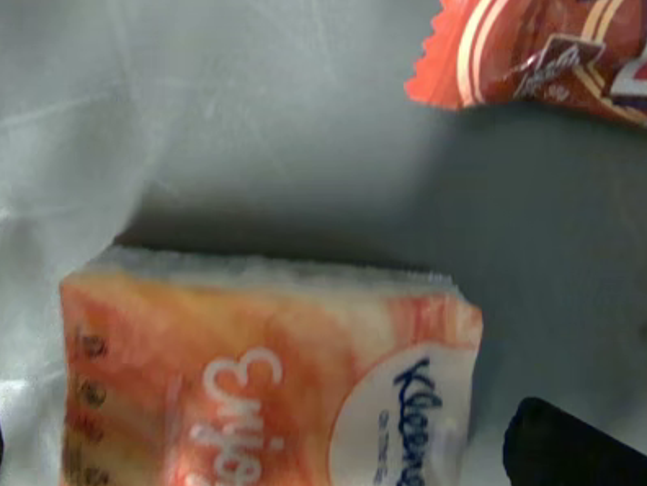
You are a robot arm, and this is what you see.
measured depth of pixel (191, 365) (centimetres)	8.4
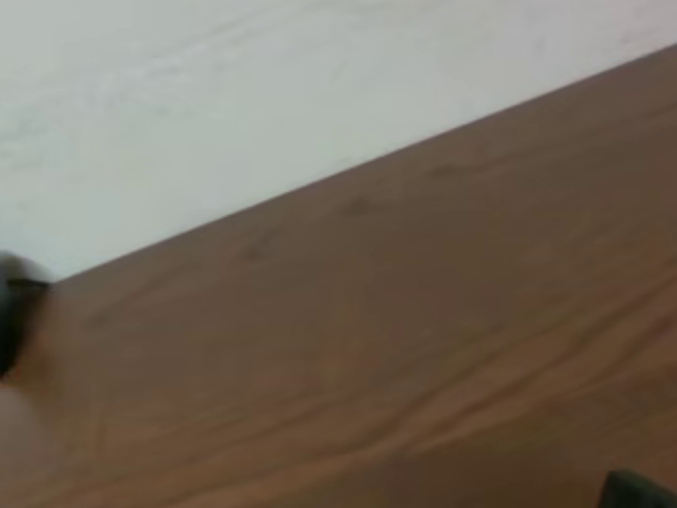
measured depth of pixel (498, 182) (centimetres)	51.3
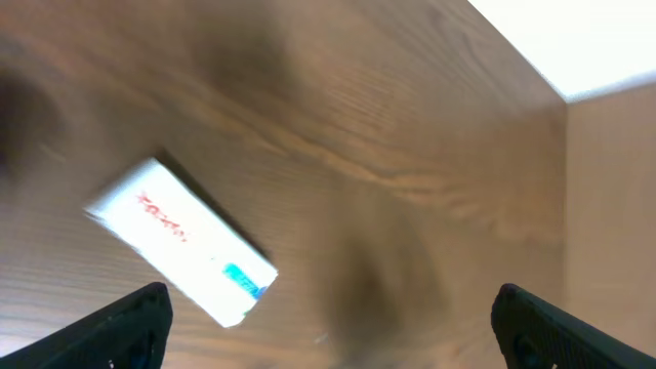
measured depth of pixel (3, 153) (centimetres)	19.4
